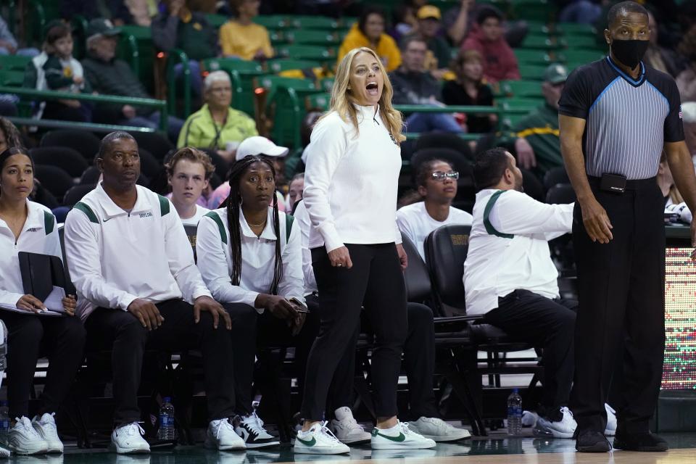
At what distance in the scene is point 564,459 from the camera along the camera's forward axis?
9.59 meters

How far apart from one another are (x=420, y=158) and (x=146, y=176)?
2.48m

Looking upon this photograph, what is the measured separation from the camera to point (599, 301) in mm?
10117

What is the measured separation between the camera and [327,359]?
10.6 meters

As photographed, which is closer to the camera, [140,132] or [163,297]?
[163,297]

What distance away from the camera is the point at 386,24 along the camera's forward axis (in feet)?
95.8

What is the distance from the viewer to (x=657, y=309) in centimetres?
1024

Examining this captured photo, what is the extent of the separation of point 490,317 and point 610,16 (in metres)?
2.91

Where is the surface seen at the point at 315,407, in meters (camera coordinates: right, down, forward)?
(-0.15, 0.81, 10.55)

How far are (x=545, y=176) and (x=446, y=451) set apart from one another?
9.50 m

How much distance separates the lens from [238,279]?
12281 millimetres

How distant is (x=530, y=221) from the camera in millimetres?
12812

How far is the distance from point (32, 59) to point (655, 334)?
1129cm

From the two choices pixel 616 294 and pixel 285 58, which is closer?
pixel 616 294

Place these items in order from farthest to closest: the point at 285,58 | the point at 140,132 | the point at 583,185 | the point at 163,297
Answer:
1. the point at 285,58
2. the point at 140,132
3. the point at 163,297
4. the point at 583,185

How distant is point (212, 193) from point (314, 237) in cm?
572

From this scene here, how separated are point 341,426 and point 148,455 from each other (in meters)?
1.20

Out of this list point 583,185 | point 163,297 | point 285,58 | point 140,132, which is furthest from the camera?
point 285,58

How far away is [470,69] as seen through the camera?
23984mm

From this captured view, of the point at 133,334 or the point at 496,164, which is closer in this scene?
the point at 133,334

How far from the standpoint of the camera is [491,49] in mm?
27641

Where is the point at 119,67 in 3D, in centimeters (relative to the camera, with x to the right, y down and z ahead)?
(-226, -162, 2262)

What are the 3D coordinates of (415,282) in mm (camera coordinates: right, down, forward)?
(394, 293, 13297)
